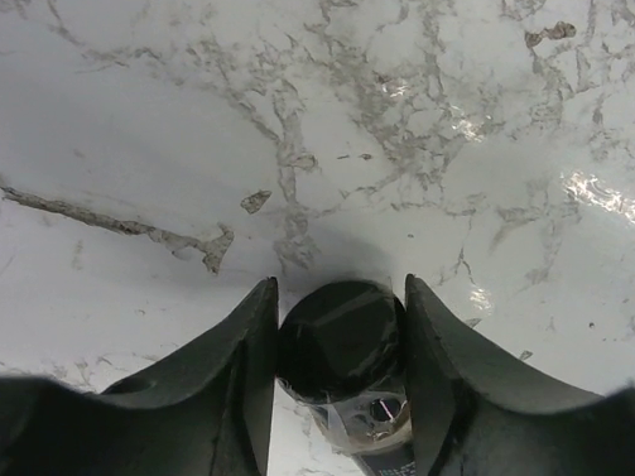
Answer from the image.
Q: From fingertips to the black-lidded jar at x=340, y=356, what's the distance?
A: 0.024 meters
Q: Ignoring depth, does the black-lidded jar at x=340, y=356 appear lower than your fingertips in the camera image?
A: yes
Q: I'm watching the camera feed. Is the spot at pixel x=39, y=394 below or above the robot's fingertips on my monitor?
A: below
